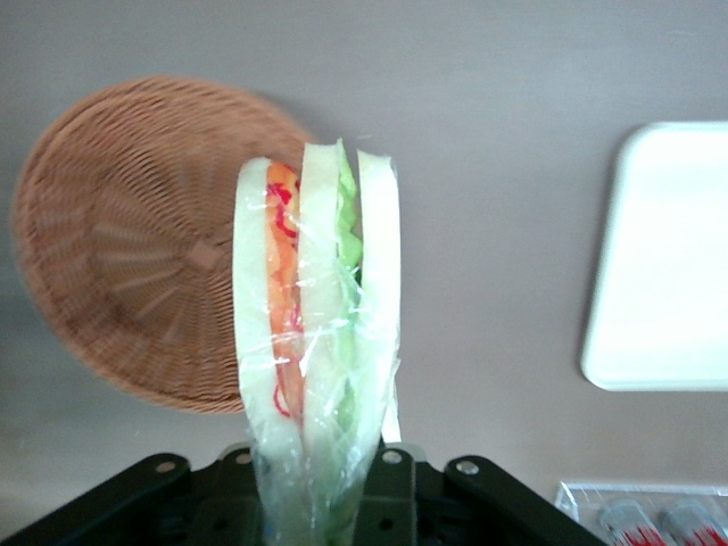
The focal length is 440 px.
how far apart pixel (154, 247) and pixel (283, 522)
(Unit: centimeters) They're about 36.3 cm apart.
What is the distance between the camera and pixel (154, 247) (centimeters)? Roughly 40.6 cm from the viewpoint.
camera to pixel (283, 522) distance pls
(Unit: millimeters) That's 102 mm.
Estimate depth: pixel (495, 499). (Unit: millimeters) 97 mm from the camera.
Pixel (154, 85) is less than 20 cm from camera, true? No.
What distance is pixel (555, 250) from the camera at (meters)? The camera is 0.420 m from pixel (555, 250).
